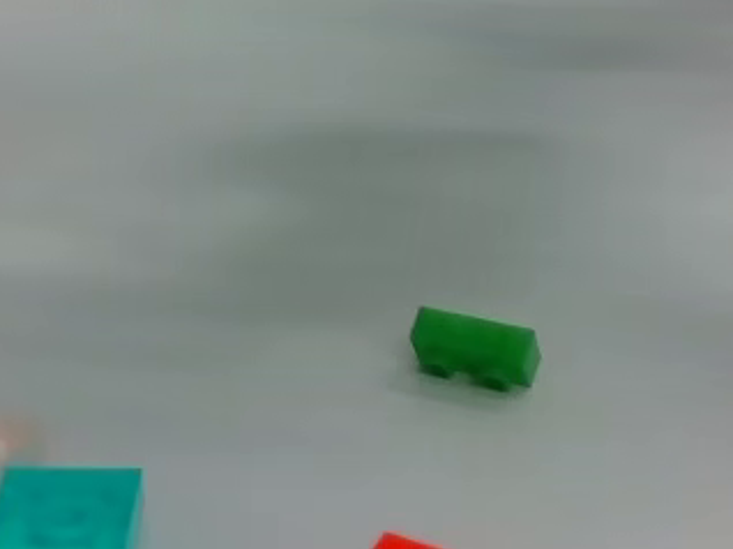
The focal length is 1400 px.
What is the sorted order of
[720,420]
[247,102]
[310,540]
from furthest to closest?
1. [247,102]
2. [720,420]
3. [310,540]

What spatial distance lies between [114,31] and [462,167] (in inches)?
9.47

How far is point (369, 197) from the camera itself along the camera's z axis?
0.495m

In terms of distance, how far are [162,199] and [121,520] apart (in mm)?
209

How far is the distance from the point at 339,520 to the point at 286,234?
160 millimetres

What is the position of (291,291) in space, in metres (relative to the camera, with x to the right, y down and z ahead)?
(-0.023, 0.005, 0.428)

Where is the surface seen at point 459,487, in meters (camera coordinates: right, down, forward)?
(0.022, 0.050, 0.336)

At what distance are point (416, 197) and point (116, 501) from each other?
0.217 m

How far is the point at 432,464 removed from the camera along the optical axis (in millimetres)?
345

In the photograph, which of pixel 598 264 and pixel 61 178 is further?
pixel 61 178

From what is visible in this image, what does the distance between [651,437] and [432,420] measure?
53mm

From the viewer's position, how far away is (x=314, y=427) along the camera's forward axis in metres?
0.359

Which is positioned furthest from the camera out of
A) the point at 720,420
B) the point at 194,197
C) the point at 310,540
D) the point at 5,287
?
the point at 194,197

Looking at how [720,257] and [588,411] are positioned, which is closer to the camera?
[588,411]

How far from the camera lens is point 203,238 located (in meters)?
0.462

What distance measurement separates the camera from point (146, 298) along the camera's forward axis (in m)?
0.422

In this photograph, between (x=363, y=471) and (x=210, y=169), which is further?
(x=210, y=169)

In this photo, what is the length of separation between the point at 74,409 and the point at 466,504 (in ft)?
0.350

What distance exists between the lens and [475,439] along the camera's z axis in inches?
13.96

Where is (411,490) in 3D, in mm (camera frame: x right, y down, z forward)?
(10, 51, 334)

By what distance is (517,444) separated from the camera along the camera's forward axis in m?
0.354

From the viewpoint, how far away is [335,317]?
16.23 inches

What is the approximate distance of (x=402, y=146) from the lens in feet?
1.771
